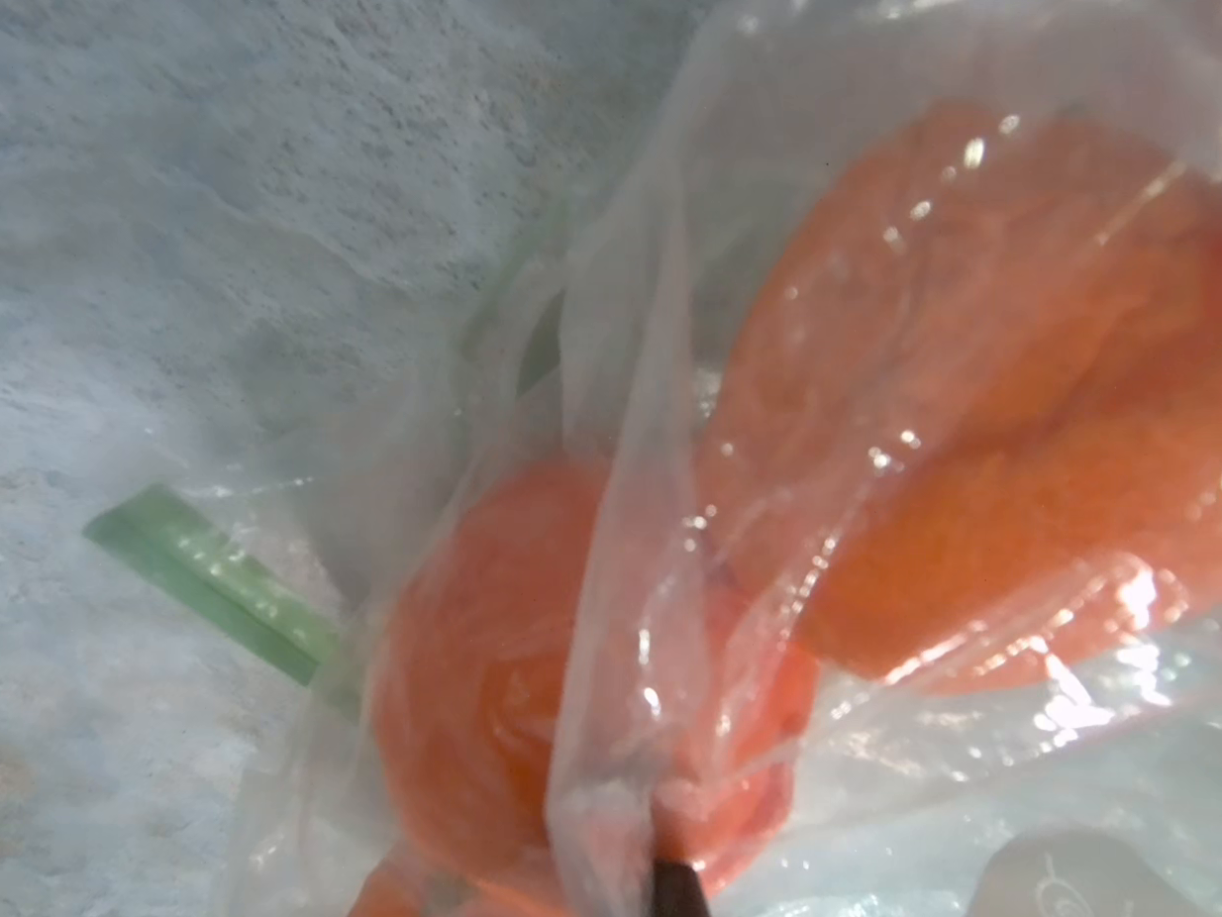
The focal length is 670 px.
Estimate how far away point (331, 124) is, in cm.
11.2
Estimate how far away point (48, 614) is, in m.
0.14
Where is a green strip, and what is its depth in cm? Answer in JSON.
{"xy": [152, 534], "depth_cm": 13.2}
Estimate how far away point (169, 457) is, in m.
0.13
